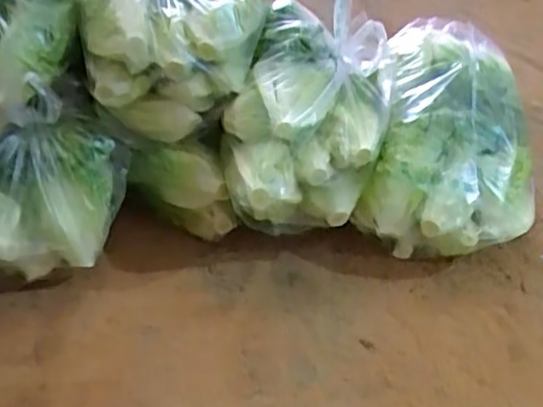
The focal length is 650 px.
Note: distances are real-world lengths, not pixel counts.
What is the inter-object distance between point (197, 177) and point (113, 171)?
0.376 feet

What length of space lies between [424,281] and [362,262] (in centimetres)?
10.0

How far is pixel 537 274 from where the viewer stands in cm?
100.6

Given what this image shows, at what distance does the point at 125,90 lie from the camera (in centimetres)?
88.6

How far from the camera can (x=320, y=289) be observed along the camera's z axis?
38.16 inches

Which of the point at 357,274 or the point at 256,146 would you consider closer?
the point at 256,146

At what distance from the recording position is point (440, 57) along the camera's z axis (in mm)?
1053

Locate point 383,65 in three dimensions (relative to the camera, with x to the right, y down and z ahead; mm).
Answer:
(177, -218, 1022)

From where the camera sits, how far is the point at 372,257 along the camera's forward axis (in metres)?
1.009

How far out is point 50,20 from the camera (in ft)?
2.826

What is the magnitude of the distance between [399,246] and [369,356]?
192mm

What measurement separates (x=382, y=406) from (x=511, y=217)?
337 millimetres

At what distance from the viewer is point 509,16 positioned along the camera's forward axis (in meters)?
1.520

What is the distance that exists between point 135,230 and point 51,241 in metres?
0.140

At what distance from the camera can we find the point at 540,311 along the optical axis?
953mm

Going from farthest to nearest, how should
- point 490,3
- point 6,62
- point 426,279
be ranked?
1. point 490,3
2. point 426,279
3. point 6,62

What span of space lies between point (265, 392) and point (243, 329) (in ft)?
0.310

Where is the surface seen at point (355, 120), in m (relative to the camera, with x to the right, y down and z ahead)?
(0.119, -0.117, 0.917)

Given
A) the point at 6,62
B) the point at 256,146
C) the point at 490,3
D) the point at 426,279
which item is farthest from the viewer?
the point at 490,3

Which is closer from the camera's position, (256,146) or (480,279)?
(256,146)

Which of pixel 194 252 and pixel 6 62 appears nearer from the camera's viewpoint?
pixel 6 62

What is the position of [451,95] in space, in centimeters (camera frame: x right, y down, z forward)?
(27.4, -16.4, 98.4)

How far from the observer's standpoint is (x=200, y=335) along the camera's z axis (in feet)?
2.960
